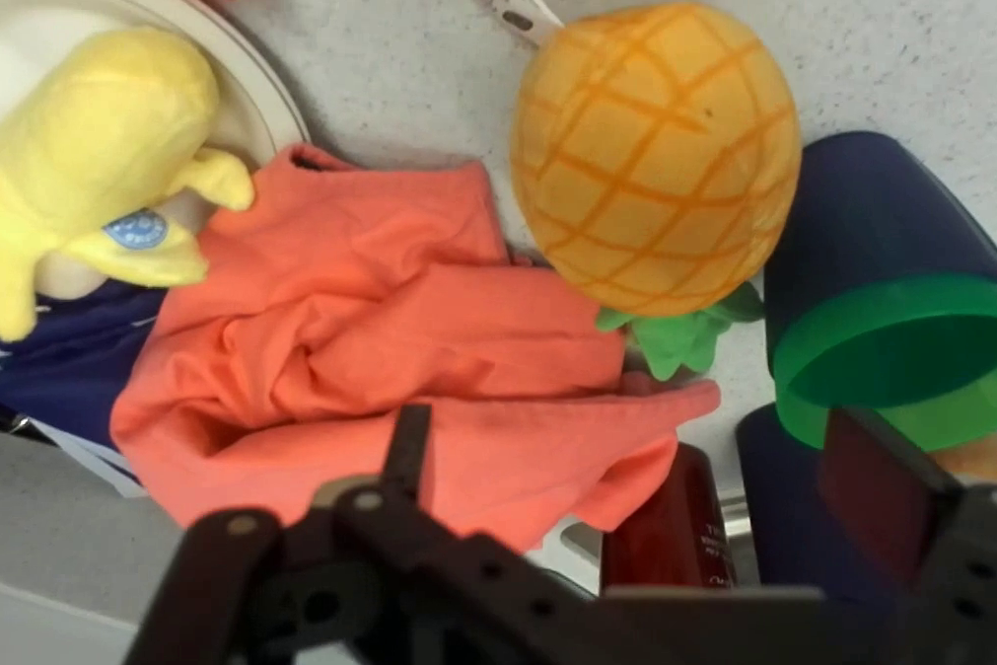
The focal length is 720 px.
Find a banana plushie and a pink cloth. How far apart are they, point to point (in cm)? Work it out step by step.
Banana plushie: at (96, 151), depth: about 21.9 cm
Pink cloth: at (363, 311), depth: about 30.3 cm
Offset across the image: about 8.1 cm
Depth offset = 30.3 - 21.9 = 8.4 cm
Distance = sqrt(offset across the image^2 + depth offset^2) = sqrt(8.1^2 + 8.4^2) = 11.7 cm
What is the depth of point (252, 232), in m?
0.280
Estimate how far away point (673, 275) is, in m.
0.216
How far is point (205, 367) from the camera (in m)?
0.313
